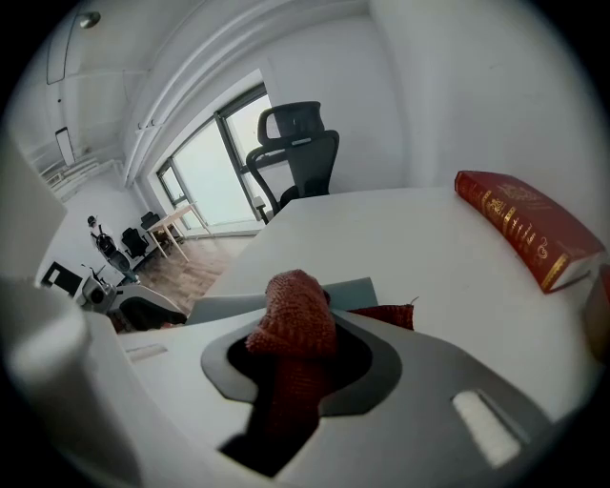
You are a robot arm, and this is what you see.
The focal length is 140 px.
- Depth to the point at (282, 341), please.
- 60 mm.
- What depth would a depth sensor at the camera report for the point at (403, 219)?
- 210 mm.
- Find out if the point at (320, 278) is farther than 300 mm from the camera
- No.
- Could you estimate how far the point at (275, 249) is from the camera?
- 245 mm.
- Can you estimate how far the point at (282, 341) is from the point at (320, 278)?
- 109 mm.
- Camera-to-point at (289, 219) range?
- 332 mm.
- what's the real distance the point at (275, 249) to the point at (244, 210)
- 2396 mm.
